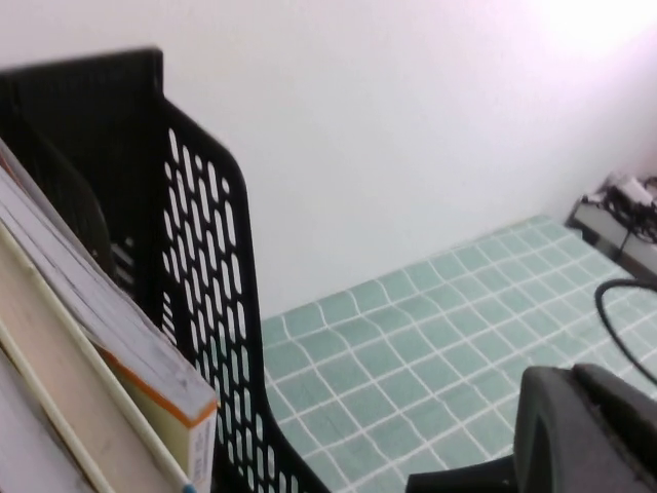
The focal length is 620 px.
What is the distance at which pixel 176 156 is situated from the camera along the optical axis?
1.308 ft

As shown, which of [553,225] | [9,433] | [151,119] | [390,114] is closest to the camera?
[9,433]

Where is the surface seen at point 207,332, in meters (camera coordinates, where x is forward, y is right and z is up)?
(0.444, -0.088, -0.056)

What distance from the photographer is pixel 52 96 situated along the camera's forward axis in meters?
0.358

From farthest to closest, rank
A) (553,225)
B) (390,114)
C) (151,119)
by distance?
(553,225)
(390,114)
(151,119)

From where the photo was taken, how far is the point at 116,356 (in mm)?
223

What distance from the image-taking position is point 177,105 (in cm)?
42.4

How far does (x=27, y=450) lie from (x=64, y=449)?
0.011m

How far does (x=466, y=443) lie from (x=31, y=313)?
1.533 ft

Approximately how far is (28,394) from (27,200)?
10.1 centimetres

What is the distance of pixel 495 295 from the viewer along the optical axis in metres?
0.803

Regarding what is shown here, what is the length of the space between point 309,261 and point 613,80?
0.486 metres

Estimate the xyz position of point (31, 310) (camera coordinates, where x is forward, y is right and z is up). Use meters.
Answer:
(0.228, -0.108, -0.021)

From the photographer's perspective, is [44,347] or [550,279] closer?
[44,347]

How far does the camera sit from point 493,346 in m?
0.722

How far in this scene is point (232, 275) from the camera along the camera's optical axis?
386 mm

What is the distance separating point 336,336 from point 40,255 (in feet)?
1.463

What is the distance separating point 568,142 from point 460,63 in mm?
320

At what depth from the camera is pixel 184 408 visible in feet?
0.709

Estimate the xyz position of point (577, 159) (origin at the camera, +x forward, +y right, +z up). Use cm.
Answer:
(89.6, 35.0, 13.4)

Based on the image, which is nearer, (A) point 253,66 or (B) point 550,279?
(A) point 253,66

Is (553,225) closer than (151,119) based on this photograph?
No

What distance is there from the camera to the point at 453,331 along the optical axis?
725 millimetres
